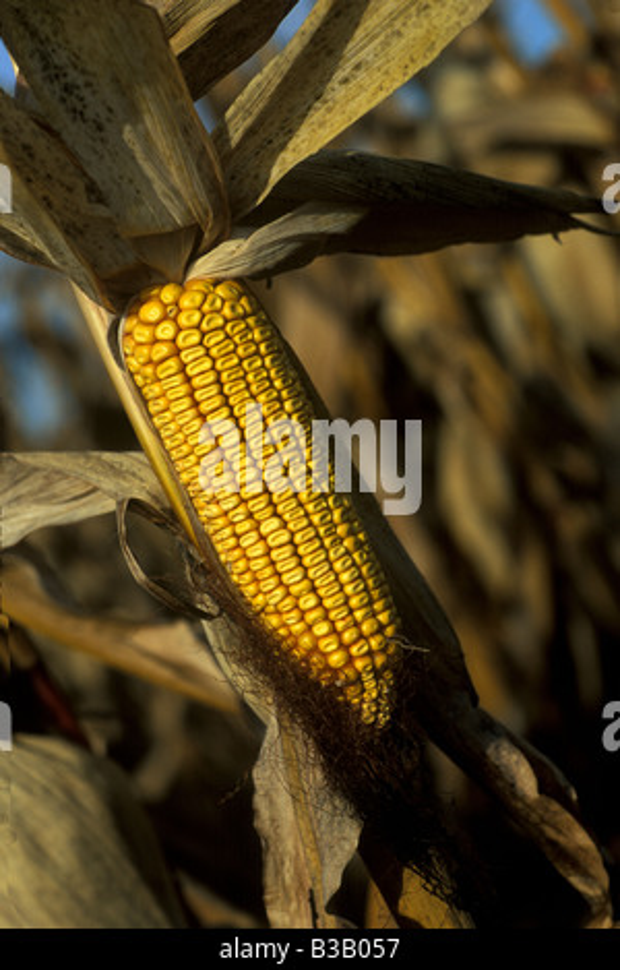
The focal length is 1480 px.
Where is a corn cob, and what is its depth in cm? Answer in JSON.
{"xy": [246, 520], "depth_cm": 54.9}
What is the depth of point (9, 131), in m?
0.536
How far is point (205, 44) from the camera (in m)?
0.571
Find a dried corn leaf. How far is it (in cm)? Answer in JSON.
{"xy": [385, 214], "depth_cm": 62.0}
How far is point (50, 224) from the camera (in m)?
0.547
